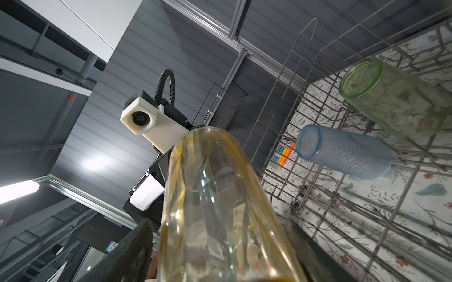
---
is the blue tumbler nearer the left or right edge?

right

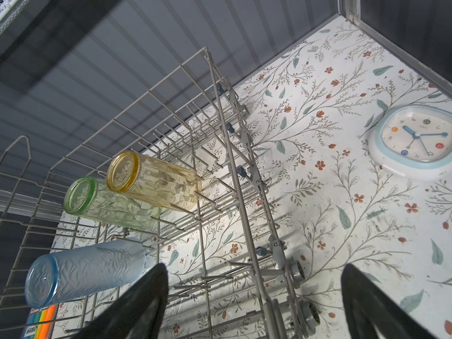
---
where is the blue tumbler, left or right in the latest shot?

left

